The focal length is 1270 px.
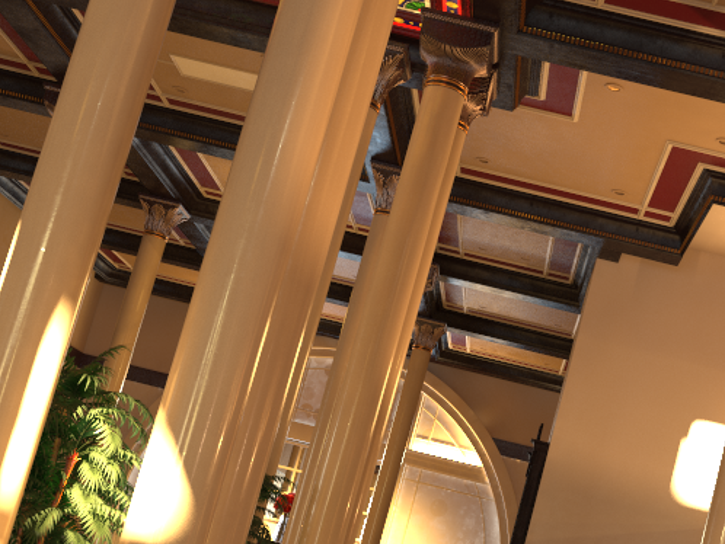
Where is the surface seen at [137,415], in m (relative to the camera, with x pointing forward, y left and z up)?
(27.90, 4.80, -3.14)

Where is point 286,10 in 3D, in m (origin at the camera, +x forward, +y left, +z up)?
(5.78, 0.34, 1.13)

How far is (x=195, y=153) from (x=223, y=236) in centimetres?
1254

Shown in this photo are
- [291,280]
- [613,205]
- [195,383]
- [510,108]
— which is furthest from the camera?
[613,205]

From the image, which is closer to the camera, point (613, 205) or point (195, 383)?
point (195, 383)

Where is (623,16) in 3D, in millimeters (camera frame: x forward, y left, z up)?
(10501, -2123, 2081)

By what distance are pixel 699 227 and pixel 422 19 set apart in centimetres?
492

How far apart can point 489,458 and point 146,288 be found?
33.1ft

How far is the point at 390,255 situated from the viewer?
10.4 m

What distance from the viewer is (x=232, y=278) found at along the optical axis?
17.9 feet

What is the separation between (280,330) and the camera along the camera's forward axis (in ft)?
20.6

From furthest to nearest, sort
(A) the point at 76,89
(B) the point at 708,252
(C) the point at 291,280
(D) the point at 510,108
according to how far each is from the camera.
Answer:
(B) the point at 708,252, (D) the point at 510,108, (C) the point at 291,280, (A) the point at 76,89

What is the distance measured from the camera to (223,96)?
1529cm

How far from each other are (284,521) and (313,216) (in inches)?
732

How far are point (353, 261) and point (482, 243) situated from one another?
3.71 m

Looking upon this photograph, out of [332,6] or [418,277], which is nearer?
[332,6]

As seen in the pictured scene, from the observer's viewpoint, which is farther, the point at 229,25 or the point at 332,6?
the point at 229,25

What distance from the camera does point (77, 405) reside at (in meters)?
6.05

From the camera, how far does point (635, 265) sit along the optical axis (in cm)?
1624

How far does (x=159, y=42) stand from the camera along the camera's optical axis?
19.5ft

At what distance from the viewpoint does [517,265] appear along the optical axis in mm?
18919

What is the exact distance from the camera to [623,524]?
15.4 meters

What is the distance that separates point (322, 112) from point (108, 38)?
38.5 inches
